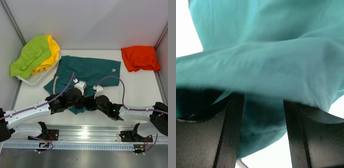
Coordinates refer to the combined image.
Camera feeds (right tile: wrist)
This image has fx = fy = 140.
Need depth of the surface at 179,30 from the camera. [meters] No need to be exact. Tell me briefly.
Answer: The estimated depth of the surface at 179,30 from the camera is 0.35 m.
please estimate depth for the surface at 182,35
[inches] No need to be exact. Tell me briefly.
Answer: The range from the camera to the surface at 182,35 is 13 in.
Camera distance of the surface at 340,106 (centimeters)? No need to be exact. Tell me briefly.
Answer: From the viewpoint of this photo, the surface at 340,106 is 19 cm away.
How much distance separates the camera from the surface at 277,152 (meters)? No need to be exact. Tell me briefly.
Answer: The estimated depth of the surface at 277,152 from the camera is 0.22 m.
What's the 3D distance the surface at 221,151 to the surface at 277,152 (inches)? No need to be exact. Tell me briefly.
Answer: The straight-line distance between the surface at 221,151 and the surface at 277,152 is 6 in.
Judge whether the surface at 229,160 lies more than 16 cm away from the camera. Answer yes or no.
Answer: No
